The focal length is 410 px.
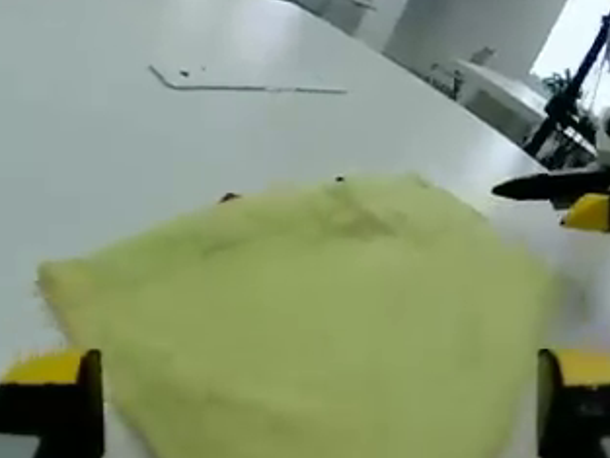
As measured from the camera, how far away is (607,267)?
1.627 ft

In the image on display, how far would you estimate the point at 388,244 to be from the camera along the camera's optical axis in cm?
30.2

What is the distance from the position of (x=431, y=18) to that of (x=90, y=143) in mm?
5168

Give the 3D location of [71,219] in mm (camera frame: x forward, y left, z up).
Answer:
(201, 128, 3)

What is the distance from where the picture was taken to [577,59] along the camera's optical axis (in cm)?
359.9

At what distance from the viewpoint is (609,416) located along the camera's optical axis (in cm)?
6.7

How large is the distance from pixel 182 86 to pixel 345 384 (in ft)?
1.042

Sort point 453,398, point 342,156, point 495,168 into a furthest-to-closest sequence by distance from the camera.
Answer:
point 495,168, point 342,156, point 453,398

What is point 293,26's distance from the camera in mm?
844

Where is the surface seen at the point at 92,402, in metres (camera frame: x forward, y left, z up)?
(0.083, 0.050, -0.042)

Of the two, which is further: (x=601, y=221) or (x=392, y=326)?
(x=601, y=221)

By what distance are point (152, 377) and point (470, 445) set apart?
0.160 metres

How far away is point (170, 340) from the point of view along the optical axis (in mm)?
171

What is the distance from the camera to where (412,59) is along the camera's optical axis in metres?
4.726

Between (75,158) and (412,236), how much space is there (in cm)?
25.7

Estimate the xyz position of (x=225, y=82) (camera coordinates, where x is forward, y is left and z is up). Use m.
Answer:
(0.426, 0.088, 0.158)

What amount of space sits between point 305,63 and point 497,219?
1.253 feet

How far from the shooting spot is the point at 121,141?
27.3cm

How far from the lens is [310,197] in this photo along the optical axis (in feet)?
1.014

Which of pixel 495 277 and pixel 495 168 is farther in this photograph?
pixel 495 168

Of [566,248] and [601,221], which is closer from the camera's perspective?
[601,221]

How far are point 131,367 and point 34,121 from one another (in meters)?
0.202

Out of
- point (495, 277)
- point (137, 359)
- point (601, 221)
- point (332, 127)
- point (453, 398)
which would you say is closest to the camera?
point (137, 359)
